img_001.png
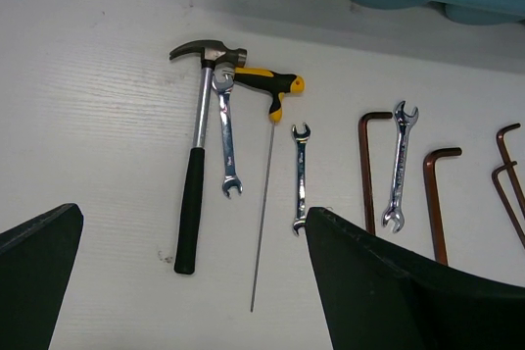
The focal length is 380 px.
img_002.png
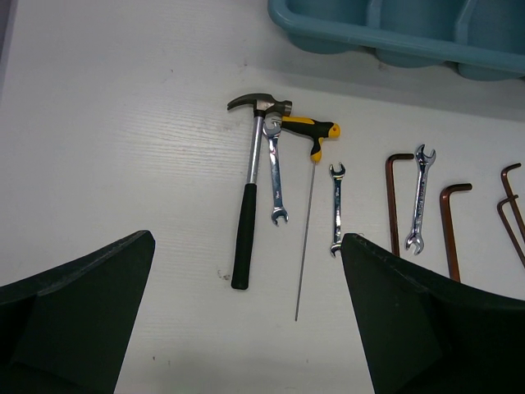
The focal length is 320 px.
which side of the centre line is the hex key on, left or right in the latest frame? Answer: right
